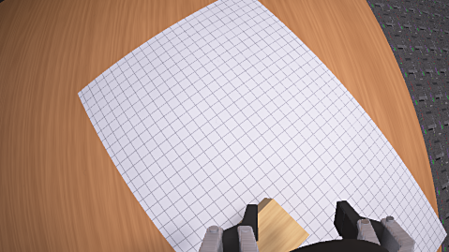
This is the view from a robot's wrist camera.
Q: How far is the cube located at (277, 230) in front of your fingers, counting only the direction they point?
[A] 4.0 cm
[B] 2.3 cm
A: A
